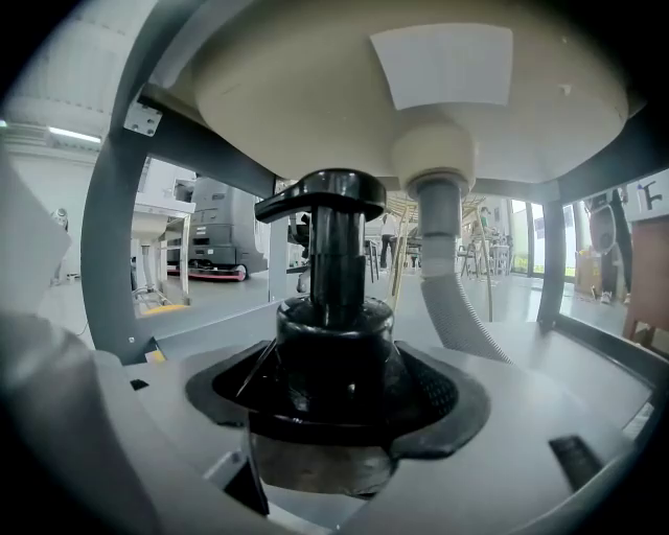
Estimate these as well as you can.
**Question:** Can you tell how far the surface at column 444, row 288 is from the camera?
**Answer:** 0.114 m

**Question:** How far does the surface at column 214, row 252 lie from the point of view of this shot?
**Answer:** 1.069 m

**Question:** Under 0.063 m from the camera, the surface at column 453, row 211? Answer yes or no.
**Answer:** No

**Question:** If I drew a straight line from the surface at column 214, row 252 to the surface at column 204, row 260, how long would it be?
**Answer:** 0.123 m

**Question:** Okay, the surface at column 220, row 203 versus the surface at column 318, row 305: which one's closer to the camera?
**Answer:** The surface at column 318, row 305

